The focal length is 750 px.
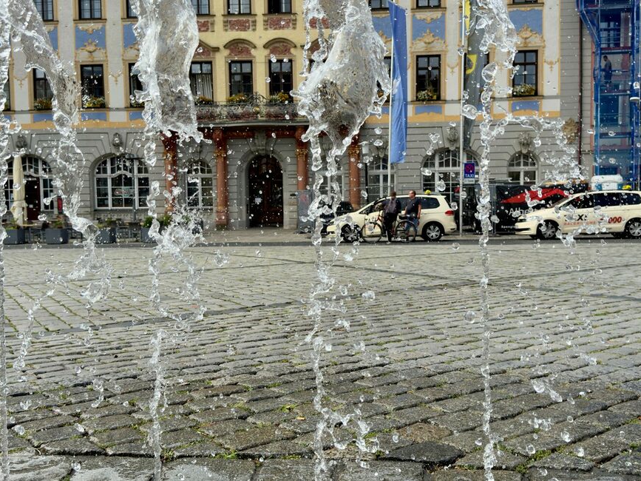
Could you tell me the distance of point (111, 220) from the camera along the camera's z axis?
80.3ft

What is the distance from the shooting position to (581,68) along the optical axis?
2954 cm

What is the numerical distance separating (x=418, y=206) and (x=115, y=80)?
16.4m

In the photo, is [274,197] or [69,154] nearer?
[69,154]

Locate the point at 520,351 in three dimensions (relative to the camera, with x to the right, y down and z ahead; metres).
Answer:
(1.38, 0.76, 5.14)

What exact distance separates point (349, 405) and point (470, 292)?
197 inches

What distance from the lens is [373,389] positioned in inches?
163

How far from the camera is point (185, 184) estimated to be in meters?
35.7

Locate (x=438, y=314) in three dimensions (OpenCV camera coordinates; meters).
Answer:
(1.09, 0.69, 6.89)

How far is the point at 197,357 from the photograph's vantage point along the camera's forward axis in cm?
509

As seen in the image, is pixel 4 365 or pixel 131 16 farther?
pixel 131 16

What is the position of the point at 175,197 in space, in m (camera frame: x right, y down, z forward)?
(-6.42, -1.88, 33.15)

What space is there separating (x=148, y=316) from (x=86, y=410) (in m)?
3.27

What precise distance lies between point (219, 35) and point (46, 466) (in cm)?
3073

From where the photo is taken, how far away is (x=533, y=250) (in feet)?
52.9

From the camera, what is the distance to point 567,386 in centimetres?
414

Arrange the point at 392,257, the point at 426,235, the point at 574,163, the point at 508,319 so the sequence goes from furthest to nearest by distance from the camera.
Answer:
the point at 574,163 → the point at 426,235 → the point at 392,257 → the point at 508,319

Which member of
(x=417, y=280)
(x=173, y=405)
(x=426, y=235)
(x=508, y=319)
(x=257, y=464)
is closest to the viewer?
(x=257, y=464)

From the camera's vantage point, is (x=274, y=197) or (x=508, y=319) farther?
(x=274, y=197)

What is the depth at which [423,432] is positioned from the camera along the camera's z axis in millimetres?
3391

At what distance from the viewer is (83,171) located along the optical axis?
31806 mm

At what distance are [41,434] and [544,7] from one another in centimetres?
2964

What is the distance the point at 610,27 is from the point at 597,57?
1707mm
